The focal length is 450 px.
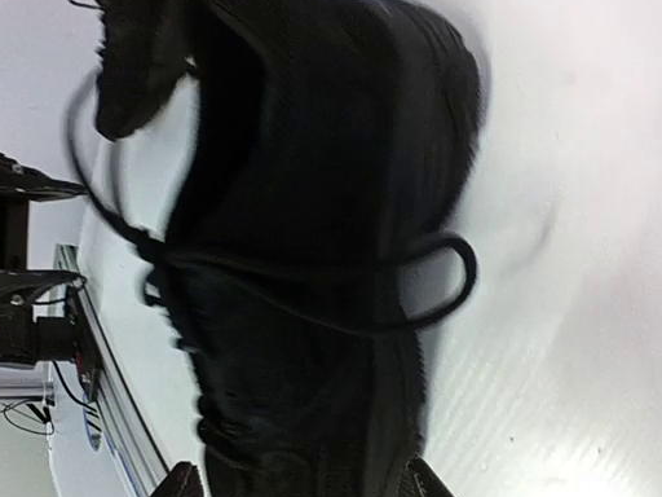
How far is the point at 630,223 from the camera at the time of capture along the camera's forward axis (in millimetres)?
129

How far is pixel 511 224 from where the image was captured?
16.3cm

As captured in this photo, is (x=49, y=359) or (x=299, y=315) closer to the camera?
(x=299, y=315)

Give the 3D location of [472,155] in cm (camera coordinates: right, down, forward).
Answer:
(5.8, -3.8, 17.4)

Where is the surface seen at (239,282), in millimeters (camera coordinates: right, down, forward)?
(-29, 11, 140)

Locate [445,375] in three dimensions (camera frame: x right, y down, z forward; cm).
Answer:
(4.8, 5.3, 17.7)

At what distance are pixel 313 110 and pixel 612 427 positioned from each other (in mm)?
144

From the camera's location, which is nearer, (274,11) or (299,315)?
(274,11)

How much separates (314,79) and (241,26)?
0.027 meters

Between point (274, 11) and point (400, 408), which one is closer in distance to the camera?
point (274, 11)

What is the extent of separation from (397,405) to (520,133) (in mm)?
116

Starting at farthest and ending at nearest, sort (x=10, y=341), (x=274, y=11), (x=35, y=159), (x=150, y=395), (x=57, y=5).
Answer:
1. (x=35, y=159)
2. (x=57, y=5)
3. (x=10, y=341)
4. (x=150, y=395)
5. (x=274, y=11)

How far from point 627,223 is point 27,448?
165.2 centimetres

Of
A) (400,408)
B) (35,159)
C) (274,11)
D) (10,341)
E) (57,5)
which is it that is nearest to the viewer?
(274,11)

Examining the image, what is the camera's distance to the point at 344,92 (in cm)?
12.9

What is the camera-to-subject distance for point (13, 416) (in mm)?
685

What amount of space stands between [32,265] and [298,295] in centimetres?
69.9

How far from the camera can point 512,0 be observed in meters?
0.164

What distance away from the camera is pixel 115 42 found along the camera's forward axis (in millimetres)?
374

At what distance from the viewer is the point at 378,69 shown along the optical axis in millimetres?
134

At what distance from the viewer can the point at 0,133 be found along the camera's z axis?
515 mm

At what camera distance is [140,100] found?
392 mm

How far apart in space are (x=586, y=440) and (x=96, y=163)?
697mm
